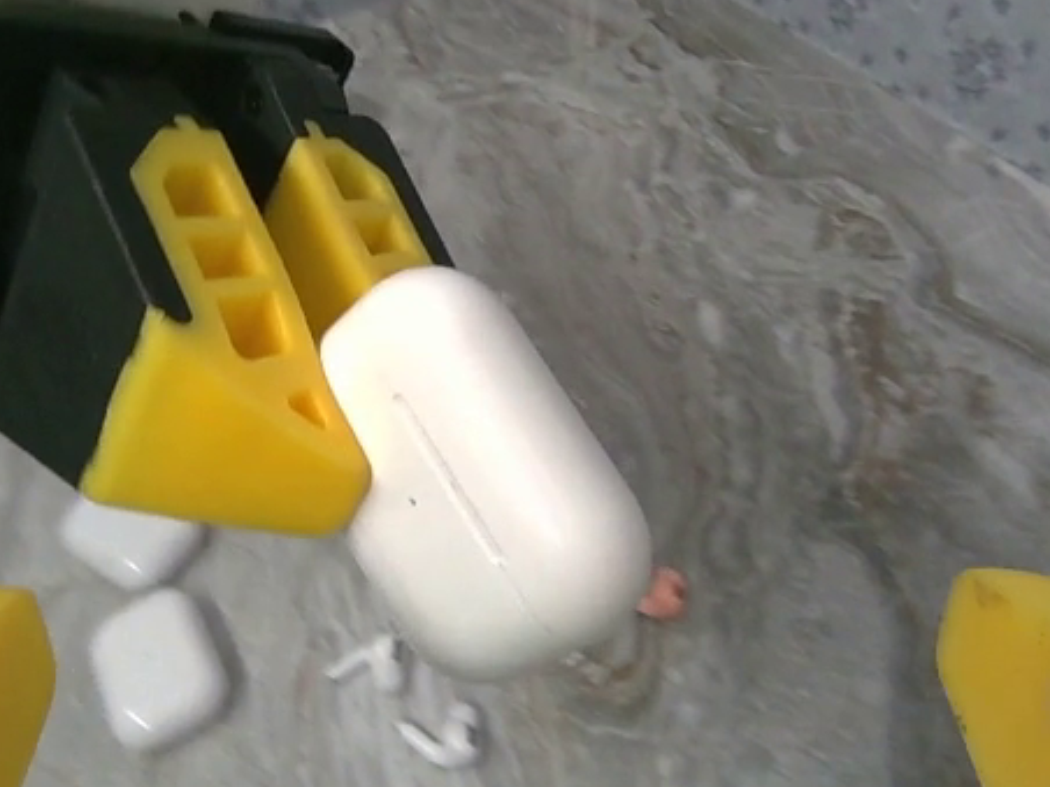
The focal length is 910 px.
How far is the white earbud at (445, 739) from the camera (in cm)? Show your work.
Actual size: about 2.6 cm
Opposite edges: (417, 750), (482, 727)
Apparent size = sqrt((482 - 417)^2 + (750 - 727)^2) = 69 px
Depth = focal length * actual size / apparent size = 910 * 2.6 / 69 = 34.3 cm
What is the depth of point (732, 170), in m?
0.589
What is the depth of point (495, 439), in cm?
12.0
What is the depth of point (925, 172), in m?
0.578
